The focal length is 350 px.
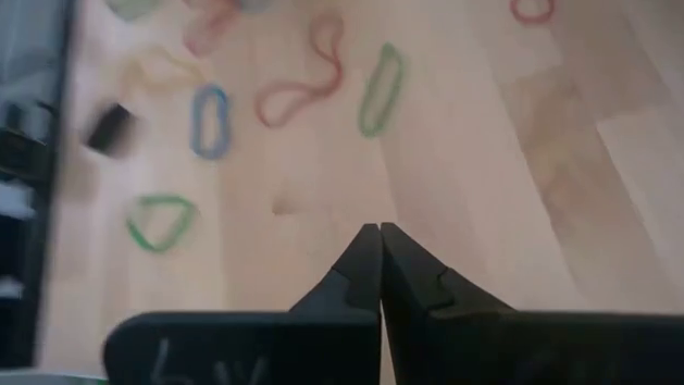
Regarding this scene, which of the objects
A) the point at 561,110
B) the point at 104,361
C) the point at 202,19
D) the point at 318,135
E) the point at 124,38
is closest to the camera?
the point at 104,361

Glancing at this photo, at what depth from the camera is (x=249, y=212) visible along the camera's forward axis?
28.5cm

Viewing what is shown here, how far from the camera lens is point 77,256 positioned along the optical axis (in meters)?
0.322

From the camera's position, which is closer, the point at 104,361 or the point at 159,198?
the point at 104,361

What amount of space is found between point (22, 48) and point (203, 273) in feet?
1.355

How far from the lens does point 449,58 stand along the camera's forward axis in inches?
10.90

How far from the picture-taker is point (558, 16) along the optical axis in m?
0.262

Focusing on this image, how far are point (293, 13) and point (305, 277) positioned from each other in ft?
0.814

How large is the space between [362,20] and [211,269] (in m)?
0.248

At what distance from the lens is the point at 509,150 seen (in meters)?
0.244

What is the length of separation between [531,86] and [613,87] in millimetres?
50

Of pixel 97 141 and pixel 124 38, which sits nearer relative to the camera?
pixel 97 141

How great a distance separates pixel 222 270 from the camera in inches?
10.89

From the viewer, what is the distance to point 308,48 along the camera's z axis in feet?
1.046

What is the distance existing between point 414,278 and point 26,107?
1.566 feet

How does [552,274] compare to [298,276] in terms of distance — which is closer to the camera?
[552,274]

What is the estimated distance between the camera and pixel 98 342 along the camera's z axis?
0.289 meters

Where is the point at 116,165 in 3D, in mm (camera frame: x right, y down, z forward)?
(-221, -26, 342)

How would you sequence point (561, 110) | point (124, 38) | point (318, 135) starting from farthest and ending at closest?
point (124, 38), point (318, 135), point (561, 110)

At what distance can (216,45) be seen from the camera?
0.352 meters

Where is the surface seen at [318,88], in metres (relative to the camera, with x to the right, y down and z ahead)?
(-0.021, -0.089, 0.303)

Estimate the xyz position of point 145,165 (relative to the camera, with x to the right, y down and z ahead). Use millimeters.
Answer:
(-187, -25, 331)

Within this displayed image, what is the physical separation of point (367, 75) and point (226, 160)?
0.140 meters
